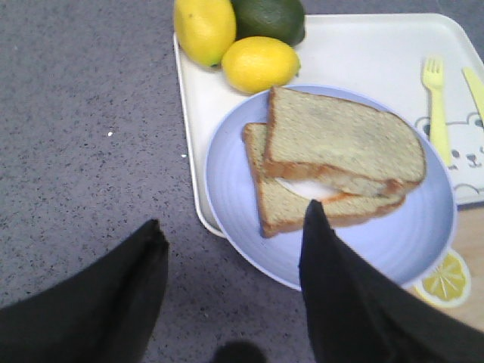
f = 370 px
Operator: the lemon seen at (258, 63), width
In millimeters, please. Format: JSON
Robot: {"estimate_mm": 75}
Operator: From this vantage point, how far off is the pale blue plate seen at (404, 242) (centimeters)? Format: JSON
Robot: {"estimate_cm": 32.6}
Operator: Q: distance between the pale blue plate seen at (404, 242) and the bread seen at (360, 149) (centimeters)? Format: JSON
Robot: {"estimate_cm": 9.2}
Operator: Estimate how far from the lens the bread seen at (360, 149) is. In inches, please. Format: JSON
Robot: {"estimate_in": 12.3}
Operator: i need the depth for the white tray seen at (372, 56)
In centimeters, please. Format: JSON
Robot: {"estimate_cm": 46.5}
